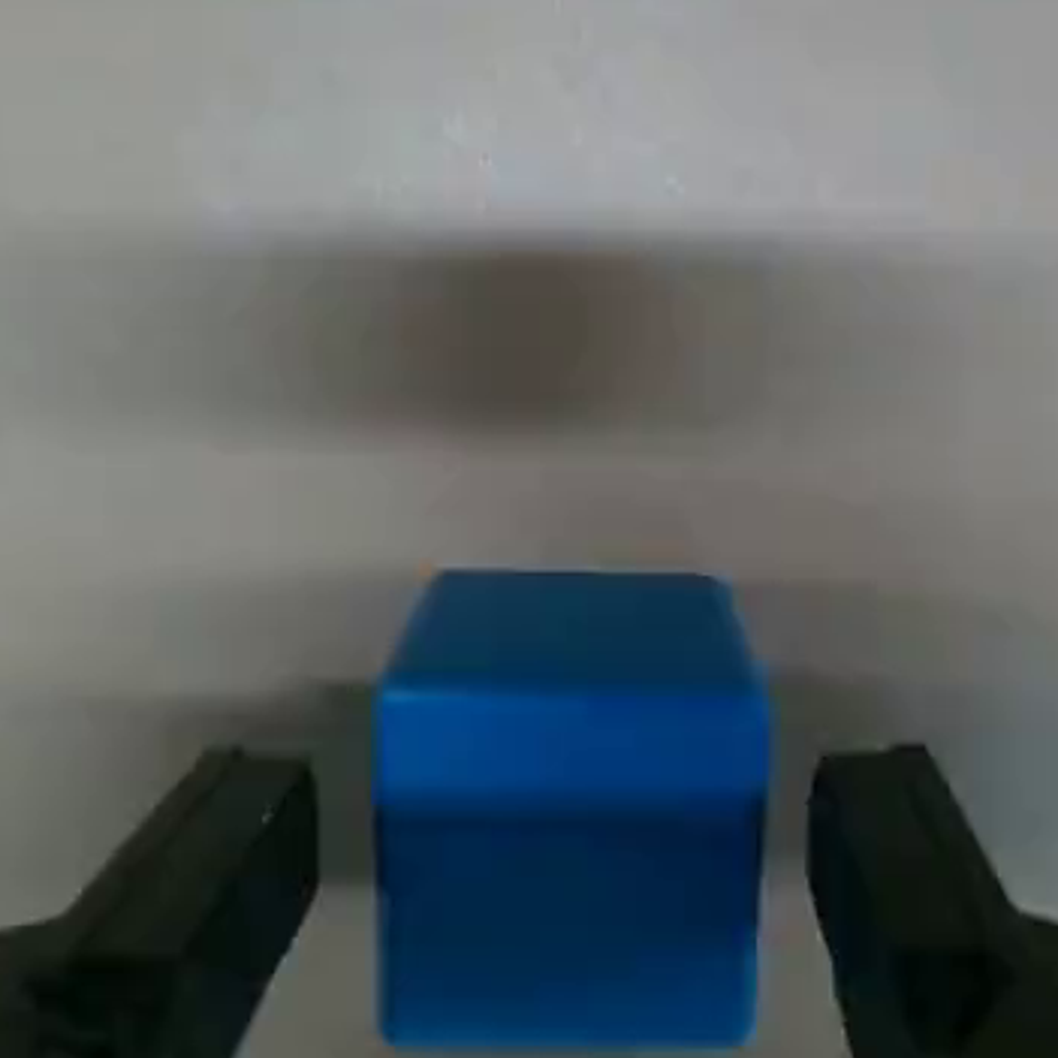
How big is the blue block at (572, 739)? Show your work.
True size ≈ 6.5 cm
Edges: (572, 574), (572, 1044)
Apparent size = 1044 - 574 = 470 px
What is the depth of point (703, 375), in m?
0.19
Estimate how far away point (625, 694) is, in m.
0.14
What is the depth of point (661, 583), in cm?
18.4
